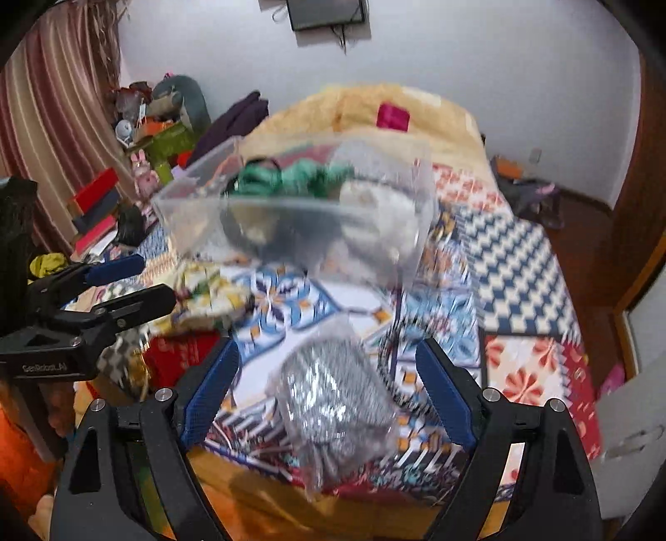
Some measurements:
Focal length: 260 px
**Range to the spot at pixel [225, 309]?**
About 0.18 m.

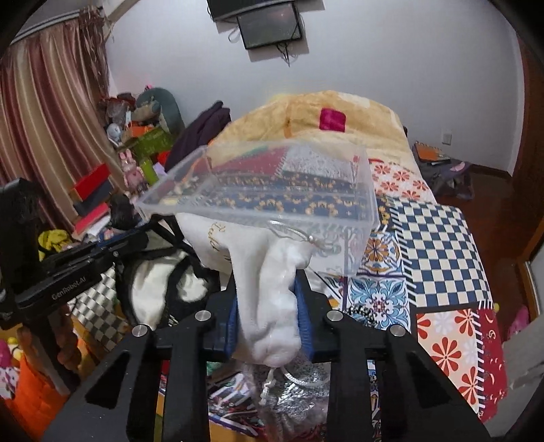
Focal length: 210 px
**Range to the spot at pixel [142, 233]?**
About 0.18 m.

